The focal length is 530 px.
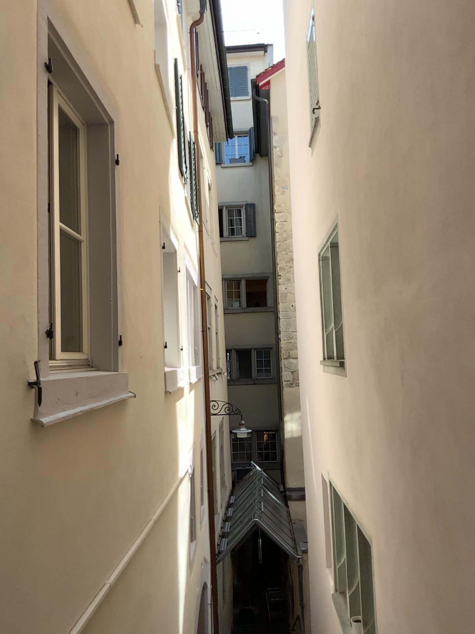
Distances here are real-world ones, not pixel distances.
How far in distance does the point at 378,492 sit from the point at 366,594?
102 cm

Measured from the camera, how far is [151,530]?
3.68 m

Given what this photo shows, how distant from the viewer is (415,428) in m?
2.67

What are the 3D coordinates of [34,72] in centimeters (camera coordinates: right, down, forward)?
(-79, -94, 204)

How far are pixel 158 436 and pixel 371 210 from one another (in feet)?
7.31

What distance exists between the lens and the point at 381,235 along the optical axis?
318 centimetres

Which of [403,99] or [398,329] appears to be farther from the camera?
[398,329]

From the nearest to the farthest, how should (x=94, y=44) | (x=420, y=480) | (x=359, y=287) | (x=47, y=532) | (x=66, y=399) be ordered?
(x=47, y=532), (x=66, y=399), (x=420, y=480), (x=94, y=44), (x=359, y=287)

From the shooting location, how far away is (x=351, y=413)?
4.46 meters

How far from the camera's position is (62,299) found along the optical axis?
8.90 feet

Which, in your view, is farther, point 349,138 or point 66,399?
point 349,138

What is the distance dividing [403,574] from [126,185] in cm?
291

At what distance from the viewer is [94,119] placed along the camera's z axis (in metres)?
3.10

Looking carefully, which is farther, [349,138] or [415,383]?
[349,138]

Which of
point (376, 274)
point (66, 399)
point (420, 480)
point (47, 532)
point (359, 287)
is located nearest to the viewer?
point (47, 532)

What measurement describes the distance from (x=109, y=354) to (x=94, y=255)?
0.60 meters

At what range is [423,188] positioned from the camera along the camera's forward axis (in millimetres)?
2402

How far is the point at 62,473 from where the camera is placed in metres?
2.19

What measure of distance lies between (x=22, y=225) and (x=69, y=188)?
109 cm

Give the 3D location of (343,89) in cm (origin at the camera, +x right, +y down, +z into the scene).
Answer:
(82, -176, 410)

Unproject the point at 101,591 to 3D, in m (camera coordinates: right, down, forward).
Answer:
(-0.69, 1.40, 2.66)

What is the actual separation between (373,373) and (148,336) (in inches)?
62.4

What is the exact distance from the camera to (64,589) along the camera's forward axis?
2.16 meters
